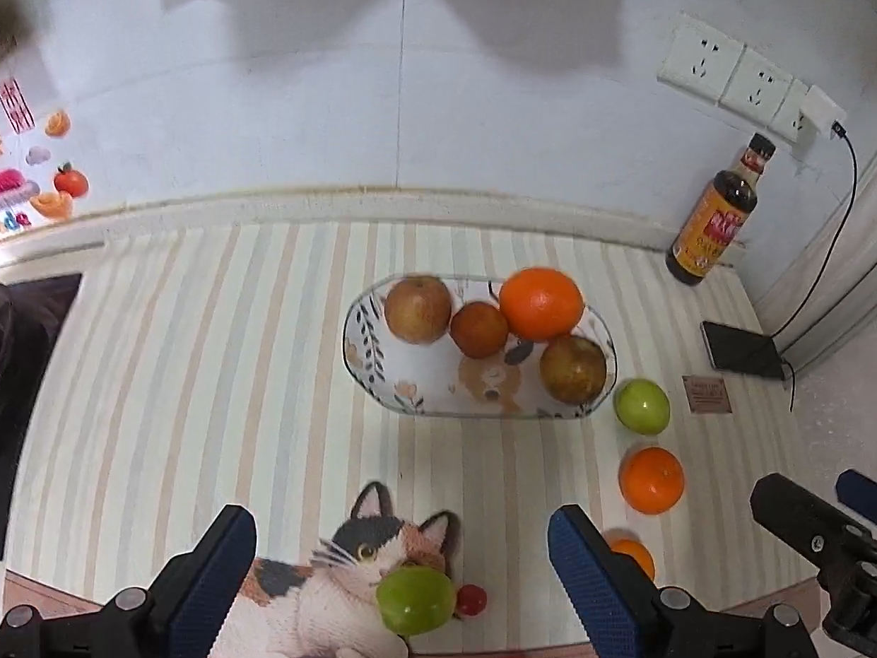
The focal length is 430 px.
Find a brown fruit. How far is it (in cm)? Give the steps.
Pixel: (418, 306)
Endpoints: (417, 275), (417, 343)
Span in the image = 343 - 275 = 68 px
Real span: about 6.3 cm
Depth = focal length * real span / span in the image = 430 * 6.3 / 68 = 39.8 cm
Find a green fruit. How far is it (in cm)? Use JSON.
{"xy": [414, 596], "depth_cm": 29.0}
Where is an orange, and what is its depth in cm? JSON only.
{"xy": [539, 300], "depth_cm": 38.0}
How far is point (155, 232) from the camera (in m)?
0.51
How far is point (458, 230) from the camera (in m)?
0.52
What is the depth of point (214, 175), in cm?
45.1
